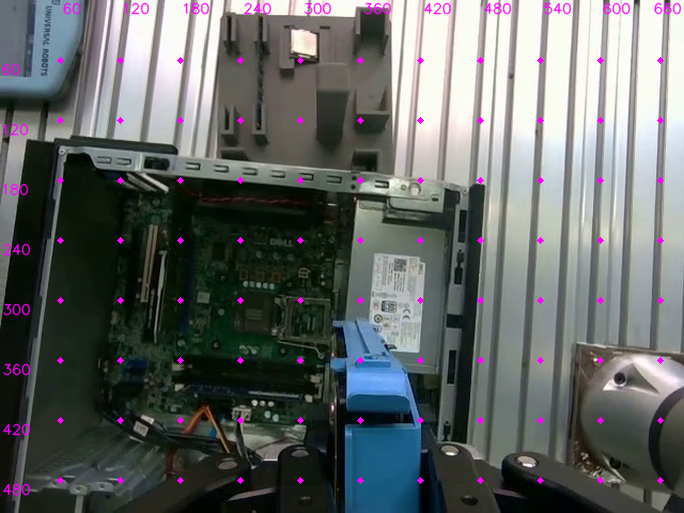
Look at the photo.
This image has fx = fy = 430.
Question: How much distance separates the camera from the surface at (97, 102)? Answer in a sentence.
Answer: That's 0.504 m.

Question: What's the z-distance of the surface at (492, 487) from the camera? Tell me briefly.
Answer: 0.108 m or so.

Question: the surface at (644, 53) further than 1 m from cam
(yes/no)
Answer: no

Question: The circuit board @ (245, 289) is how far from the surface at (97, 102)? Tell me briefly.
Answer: roughly 0.290 m

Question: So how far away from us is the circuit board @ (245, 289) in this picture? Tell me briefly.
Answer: 0.477 m or so.

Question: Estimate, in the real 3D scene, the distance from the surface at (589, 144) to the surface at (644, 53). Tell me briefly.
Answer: About 0.145 m, straight-line.

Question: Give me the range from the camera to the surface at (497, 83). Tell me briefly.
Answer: Around 0.529 m.

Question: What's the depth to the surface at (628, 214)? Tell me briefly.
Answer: Somewhere near 0.525 m.

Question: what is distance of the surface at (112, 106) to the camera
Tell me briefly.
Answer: Maybe 0.504 m.

